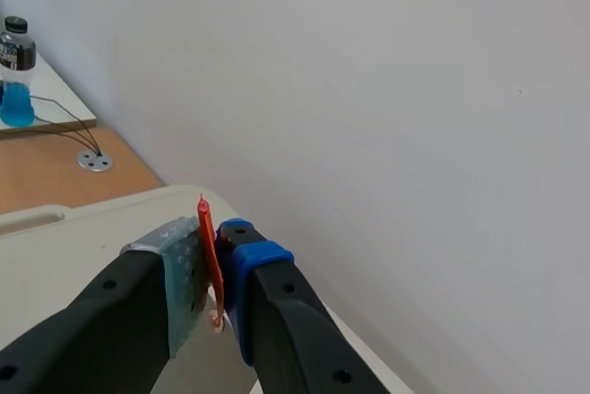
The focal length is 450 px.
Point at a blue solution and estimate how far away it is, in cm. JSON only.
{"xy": [15, 108], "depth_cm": 95.5}
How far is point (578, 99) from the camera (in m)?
0.446
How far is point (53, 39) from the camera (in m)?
1.180
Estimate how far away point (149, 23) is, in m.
0.886
